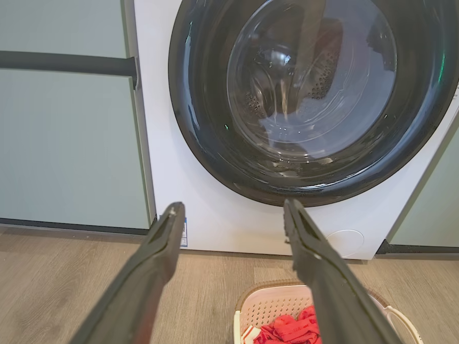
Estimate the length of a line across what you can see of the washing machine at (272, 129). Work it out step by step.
Physical size ≈ 59.5 cm
Endpoints: (146, 129), (447, 129)
Size in the image = 447 - 146 = 301 px
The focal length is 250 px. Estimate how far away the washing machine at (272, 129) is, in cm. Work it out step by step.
Depth = focal length · physical size / size in the image = 250 · 59.5 / 301 = 49.4 cm
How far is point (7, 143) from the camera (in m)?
0.51
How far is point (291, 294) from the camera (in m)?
0.49
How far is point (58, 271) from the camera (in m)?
0.62
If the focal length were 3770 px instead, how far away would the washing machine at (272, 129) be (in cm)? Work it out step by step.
Depth = focal length · physical size / size in the image = 3770 · 59.5 / 301 = 745.2 cm
